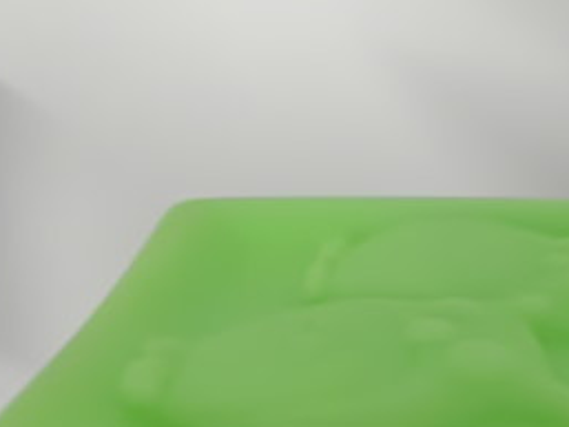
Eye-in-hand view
Input: The point at (x=439, y=217) closer than 25 centimeters to the lens?
a. No
b. Yes
Output: b
Input: Need depth of the point at (x=547, y=80) from the camera.
a. 20 centimeters
b. 12 centimeters
Output: a
Input: How far away does the point at (x=40, y=118) sit from the point where this was shot?
a. 22 centimeters
b. 34 centimeters
Output: a
Input: Tell me the distance from the camera to the point at (x=54, y=175).
a. 22 centimeters
b. 45 centimeters
c. 92 centimeters
Output: a
Input: Quick sanity check: the point at (x=503, y=76) more than 9 centimeters out from the camera?
a. No
b. Yes
Output: b
Input: Could you work out the distance between the point at (x=54, y=175) and the point at (x=503, y=76)?
a. 9 centimeters
b. 4 centimeters
c. 6 centimeters
d. 12 centimeters
Output: a
Input: Give me the depth of the point at (x=246, y=49).
a. 57 centimeters
b. 13 centimeters
c. 21 centimeters
d. 35 centimeters
Output: c
